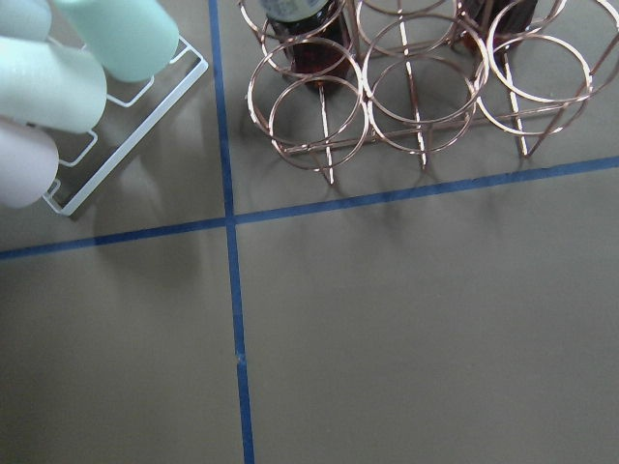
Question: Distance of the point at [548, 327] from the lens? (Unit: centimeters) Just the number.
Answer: 37.7

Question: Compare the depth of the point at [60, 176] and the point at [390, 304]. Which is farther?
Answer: point at [60, 176]

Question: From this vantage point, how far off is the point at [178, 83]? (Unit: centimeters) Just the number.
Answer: 48.5

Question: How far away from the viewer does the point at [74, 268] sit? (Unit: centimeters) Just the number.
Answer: 47.4

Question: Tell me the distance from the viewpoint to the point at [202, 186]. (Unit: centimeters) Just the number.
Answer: 46.1

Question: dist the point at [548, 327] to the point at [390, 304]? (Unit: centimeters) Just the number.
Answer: 13.2

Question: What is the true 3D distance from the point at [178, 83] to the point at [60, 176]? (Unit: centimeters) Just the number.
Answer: 16.5

